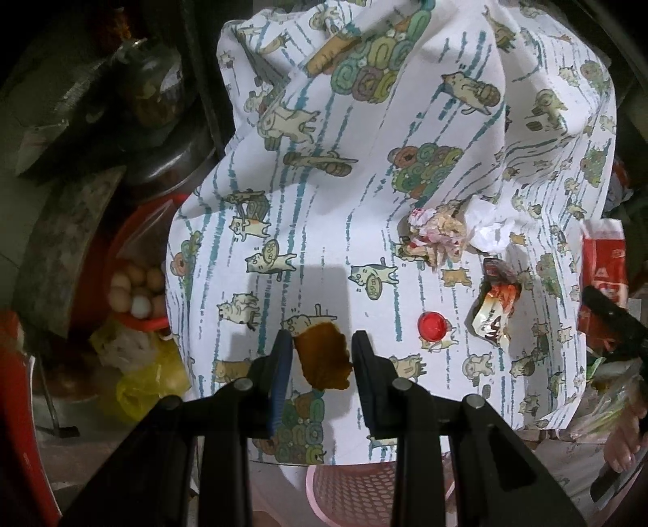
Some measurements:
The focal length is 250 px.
The creased foil sachet near column 496, row 313 sits deeper in the scene than the flat brown food scrap near column 325, row 356, by 9.2 cm.
The depth of the small glossy red bottle cap near column 432, row 326 is 22.9 cm.
From the viewpoint of this photo, the cat-print cloth near column 325, row 228 is 25.9 cm away.
The wadded white napkin near column 487, row 228 appears at a camera distance of 24.0 cm.
Depth-wise, the surface at column 198, row 120 exceeds the surface at column 506, row 161 by 11.9 cm.
The surface at column 267, row 156 appears at a camera distance of 15.4 cm.
